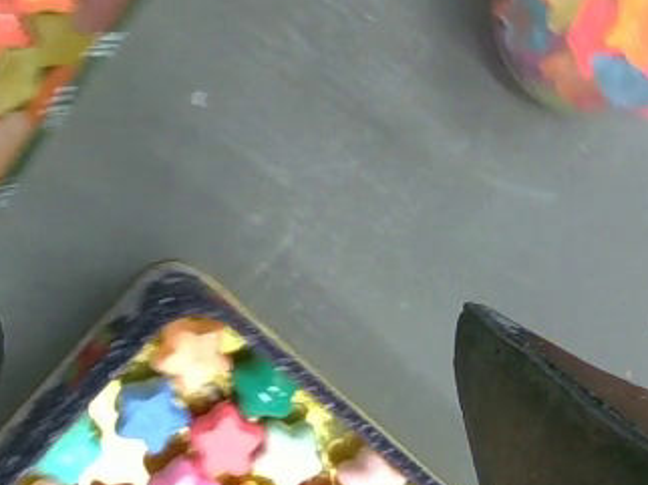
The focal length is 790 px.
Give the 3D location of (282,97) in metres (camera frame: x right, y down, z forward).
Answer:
(-0.013, -0.046, 0.249)

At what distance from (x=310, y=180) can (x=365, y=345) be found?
2.37 inches

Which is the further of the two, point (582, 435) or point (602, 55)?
point (602, 55)

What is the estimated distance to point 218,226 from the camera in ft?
0.821

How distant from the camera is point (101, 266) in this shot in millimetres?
242

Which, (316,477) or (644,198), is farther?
(644,198)

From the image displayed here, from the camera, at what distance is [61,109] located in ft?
0.753

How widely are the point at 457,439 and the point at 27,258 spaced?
0.533ft

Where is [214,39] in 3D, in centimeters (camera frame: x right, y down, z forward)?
(-3.4, -6.3, 23.9)

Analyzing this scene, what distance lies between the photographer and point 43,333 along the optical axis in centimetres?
24.0

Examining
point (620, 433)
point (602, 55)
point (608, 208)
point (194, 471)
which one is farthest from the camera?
point (608, 208)

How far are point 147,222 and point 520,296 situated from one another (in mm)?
132

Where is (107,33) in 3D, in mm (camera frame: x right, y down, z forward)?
(-63, -61, 222)

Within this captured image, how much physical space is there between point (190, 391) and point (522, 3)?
0.153 meters

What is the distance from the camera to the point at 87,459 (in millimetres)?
235

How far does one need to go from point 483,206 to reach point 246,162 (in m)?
0.084

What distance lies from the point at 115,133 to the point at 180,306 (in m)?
0.067

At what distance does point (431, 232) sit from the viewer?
0.272m

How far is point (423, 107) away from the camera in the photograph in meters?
0.263

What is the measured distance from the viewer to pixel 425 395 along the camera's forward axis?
0.282 metres

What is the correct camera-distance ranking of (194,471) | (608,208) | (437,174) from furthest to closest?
(608,208), (437,174), (194,471)

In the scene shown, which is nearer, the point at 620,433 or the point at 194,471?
the point at 620,433

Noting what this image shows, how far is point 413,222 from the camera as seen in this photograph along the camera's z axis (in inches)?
10.60
